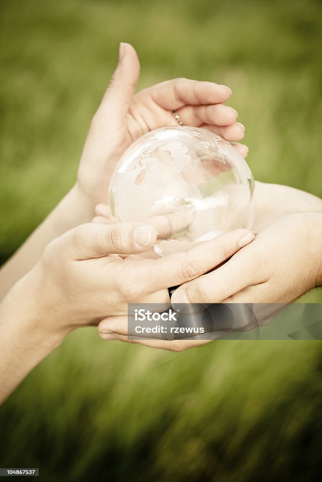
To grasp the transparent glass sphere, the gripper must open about 4 in.
